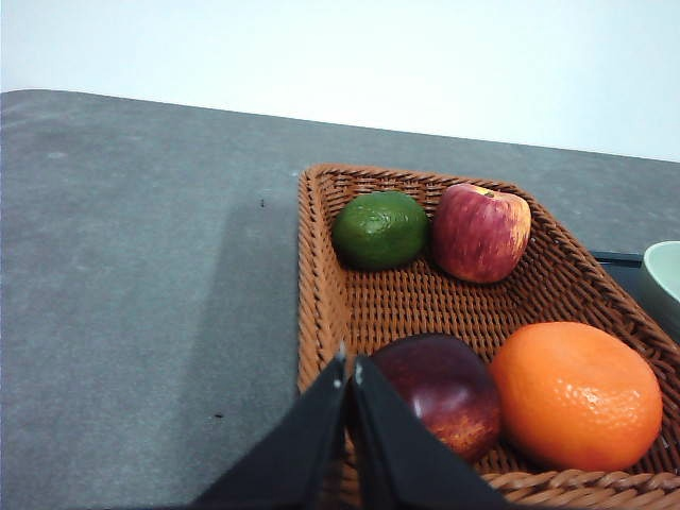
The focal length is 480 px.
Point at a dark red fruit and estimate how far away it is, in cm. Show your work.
Position in the image: (447, 391)
Edge pixels: (409, 338), (493, 444)
Apparent span = √((493 - 409)² + (444 - 338)²) = 135 px
True span ≈ 5.6 cm
Depth = focal length × true span / apparent span = 480 × 5.6 / 135 = 19.9 cm
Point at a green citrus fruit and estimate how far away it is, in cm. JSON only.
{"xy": [381, 228], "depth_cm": 33.7}
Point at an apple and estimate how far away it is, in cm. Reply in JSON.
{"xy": [480, 231], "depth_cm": 33.6}
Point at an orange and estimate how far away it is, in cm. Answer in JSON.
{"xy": [576, 395], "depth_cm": 21.0}
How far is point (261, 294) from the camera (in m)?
0.344
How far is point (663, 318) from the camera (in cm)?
31.7
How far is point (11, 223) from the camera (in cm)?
37.6
